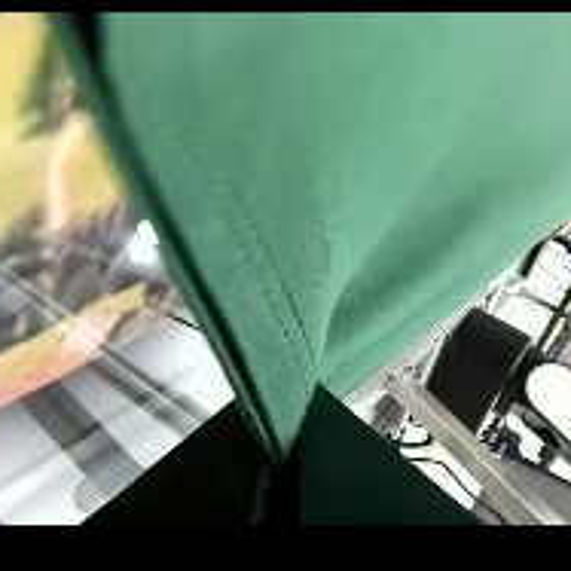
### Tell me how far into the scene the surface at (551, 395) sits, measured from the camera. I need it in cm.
Around 72.4 centimetres.

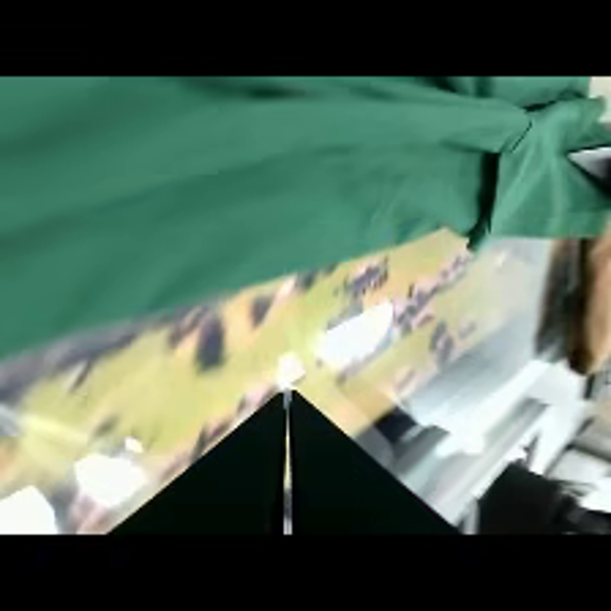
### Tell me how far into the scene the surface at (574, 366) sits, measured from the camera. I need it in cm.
Around 90.7 centimetres.

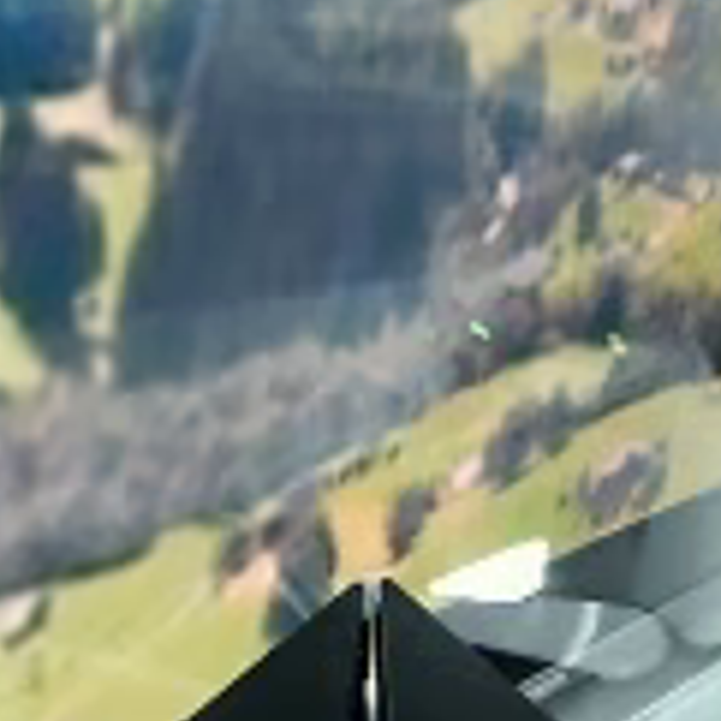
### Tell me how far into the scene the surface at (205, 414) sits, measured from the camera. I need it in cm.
Around 30.8 centimetres.

